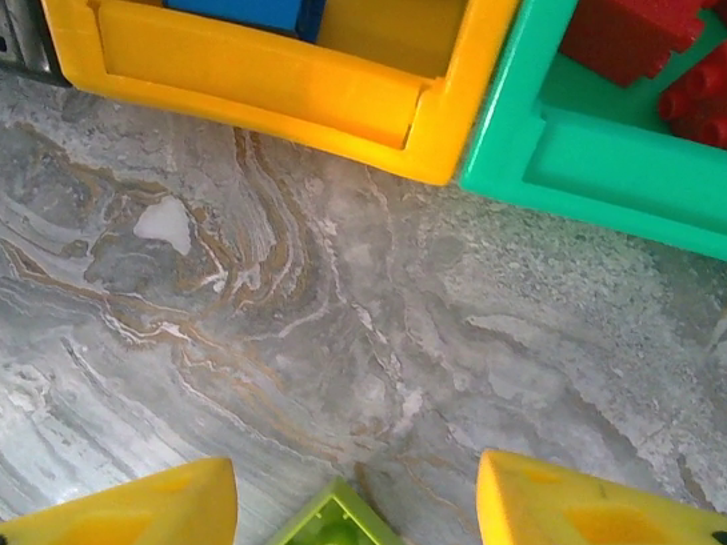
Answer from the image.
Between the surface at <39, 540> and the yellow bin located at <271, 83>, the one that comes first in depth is the surface at <39, 540>.
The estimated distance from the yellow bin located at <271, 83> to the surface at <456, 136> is 5 centimetres.
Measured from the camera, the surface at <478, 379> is 17 centimetres away.
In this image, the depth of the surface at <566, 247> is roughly 18 centimetres.
